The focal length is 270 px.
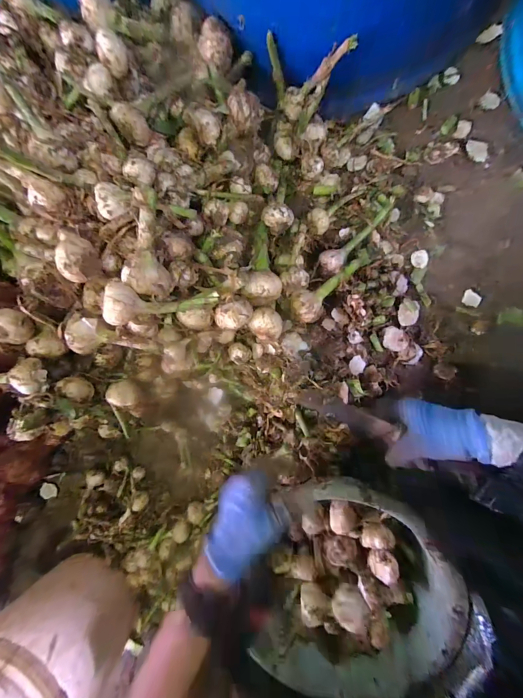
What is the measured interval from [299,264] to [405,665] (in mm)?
635

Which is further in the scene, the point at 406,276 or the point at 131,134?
the point at 406,276

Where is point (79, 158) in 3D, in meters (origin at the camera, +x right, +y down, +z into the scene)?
(-0.263, -0.275, 0.391)

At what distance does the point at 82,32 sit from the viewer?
416 mm

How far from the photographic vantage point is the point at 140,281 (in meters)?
0.34

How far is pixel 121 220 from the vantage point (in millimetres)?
355

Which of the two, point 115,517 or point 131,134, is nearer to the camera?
point 131,134

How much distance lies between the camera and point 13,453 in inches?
19.48

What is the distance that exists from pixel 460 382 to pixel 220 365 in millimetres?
436

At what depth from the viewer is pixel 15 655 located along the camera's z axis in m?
0.39

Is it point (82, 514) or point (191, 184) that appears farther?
point (82, 514)

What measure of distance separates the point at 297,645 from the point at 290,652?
0.046 ft

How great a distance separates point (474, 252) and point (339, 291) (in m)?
0.24

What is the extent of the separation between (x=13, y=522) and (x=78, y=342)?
50.4 centimetres

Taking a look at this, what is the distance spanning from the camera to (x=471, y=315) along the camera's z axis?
1.594 feet

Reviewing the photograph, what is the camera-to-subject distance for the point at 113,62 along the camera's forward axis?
413 millimetres

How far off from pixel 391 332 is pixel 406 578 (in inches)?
16.32

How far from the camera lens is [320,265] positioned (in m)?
0.47

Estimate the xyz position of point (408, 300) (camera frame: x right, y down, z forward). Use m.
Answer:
(0.264, -0.087, 0.487)

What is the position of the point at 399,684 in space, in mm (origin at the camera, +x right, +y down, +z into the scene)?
(201, 489, 395)

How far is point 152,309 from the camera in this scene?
35.4 centimetres
